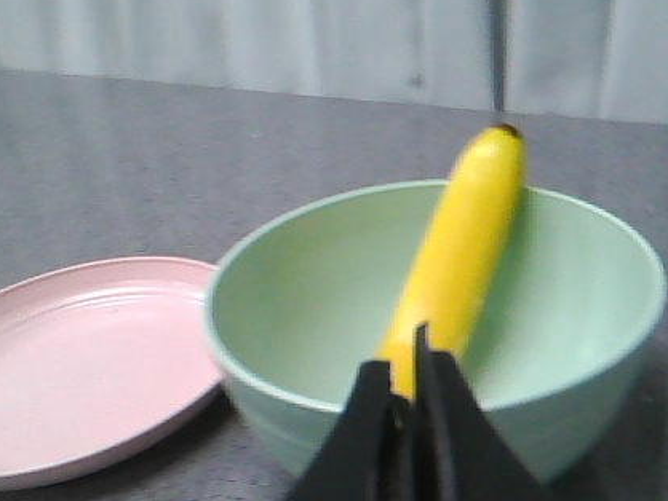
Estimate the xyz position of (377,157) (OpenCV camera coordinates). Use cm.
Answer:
(4.1, -8.8, 73.8)

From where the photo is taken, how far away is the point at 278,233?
410 millimetres

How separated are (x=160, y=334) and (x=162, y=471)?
0.379ft

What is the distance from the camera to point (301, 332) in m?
0.417

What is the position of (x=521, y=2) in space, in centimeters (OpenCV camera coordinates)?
(18.6, -24.6, 75.8)

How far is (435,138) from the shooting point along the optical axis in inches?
30.32

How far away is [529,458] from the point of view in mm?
286

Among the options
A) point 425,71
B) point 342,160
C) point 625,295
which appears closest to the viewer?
point 625,295

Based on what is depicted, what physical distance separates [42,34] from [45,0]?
0.171 feet

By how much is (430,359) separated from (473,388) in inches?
12.06

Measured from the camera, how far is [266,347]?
0.391 meters

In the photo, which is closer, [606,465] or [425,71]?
[606,465]

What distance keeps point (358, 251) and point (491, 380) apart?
0.326 ft

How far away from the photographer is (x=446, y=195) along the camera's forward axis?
15.78 inches

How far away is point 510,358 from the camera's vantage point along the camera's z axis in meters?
0.416

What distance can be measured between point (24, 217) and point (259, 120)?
274 millimetres

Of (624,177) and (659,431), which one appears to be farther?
(624,177)

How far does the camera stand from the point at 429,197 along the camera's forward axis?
43.3 centimetres

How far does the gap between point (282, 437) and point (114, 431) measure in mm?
155

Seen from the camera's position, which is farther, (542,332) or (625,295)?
(542,332)

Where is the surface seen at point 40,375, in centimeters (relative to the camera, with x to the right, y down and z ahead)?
(-16.8, 7.2, 47.8)

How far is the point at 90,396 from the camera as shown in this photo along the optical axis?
0.452 m

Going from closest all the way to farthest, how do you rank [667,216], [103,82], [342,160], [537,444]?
1. [537,444]
2. [667,216]
3. [342,160]
4. [103,82]
